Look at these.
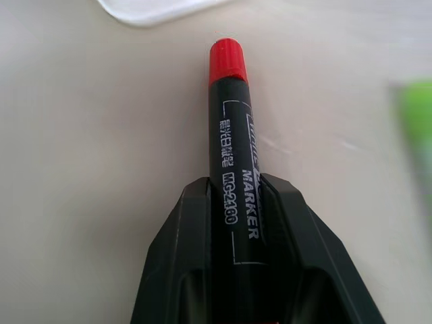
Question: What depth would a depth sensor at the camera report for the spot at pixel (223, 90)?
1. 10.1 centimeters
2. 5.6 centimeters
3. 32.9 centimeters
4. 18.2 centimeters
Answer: 1

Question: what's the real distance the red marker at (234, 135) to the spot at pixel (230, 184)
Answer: 1.8 centimeters

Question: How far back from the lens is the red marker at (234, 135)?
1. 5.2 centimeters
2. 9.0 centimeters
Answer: 2

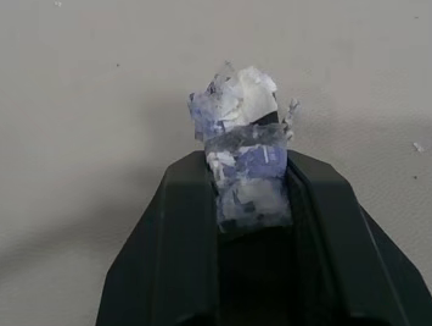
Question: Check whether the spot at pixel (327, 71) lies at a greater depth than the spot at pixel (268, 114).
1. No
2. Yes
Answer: 2

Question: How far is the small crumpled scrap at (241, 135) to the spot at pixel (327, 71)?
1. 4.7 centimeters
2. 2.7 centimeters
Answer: 1

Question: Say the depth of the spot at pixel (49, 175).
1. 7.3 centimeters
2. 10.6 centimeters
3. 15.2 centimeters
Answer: 2

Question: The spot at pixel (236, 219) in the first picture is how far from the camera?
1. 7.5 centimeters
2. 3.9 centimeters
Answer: 1

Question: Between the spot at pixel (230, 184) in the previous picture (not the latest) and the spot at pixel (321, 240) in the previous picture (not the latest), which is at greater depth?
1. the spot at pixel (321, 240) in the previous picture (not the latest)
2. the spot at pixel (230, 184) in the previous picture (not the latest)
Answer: 2

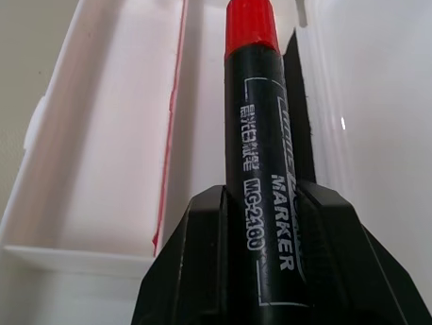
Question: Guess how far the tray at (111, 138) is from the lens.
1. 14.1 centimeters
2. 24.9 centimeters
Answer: 1

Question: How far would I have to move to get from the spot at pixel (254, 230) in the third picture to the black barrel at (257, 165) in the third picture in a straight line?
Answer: 1.6 centimeters

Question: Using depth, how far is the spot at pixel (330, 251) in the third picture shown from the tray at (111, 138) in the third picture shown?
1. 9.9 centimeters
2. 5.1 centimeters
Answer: 1

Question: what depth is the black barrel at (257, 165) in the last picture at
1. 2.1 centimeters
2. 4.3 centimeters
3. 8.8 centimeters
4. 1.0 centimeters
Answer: 3

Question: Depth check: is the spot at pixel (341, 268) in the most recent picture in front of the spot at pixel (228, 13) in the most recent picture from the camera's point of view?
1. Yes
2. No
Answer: 1

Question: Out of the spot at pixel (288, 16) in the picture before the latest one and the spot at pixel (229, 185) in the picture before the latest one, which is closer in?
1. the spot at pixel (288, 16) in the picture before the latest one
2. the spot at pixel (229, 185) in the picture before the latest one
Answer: 2

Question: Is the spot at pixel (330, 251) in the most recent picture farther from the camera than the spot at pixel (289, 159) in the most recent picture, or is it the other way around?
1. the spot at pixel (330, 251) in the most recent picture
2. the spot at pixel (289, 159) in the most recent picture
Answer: 2

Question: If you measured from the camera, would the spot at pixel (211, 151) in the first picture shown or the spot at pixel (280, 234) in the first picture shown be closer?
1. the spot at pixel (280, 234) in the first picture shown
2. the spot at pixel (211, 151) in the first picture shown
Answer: 1

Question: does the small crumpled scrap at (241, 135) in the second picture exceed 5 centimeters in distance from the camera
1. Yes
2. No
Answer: 1

